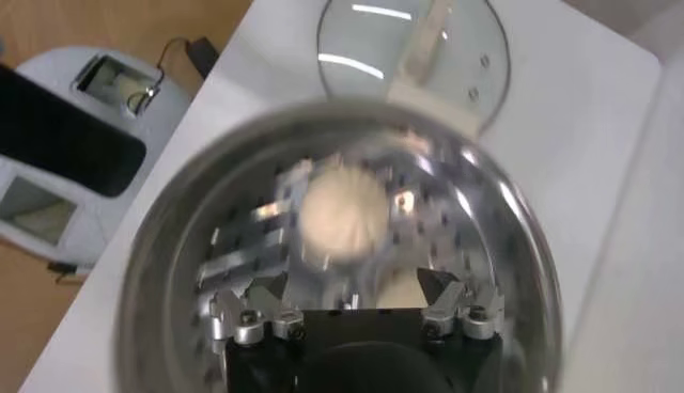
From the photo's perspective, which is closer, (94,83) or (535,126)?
(535,126)

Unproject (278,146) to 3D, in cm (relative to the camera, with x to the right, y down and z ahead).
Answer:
(-5.5, -4.7, 29.7)

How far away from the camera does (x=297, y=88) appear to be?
47.2cm

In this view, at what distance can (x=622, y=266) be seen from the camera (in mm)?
502

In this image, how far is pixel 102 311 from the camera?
0.415 metres

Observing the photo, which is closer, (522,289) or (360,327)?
(360,327)

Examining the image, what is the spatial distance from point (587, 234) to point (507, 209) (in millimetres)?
335

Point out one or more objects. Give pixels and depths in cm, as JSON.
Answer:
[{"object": "steamer", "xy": [160, 267], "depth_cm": 26.4}, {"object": "baozi", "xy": [342, 213], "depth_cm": 26.2}]

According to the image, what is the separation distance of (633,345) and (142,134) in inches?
44.53

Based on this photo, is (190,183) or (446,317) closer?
(446,317)

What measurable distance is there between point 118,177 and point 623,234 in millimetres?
1068

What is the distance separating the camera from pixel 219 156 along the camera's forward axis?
0.249m

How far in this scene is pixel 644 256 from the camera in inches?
19.55

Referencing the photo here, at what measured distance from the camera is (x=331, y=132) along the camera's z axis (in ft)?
0.974

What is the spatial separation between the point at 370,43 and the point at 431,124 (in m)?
0.292

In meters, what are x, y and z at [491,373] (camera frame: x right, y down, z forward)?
(0.055, 0.064, 0.131)

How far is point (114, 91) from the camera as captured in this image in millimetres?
1047

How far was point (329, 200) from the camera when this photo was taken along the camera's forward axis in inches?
10.40
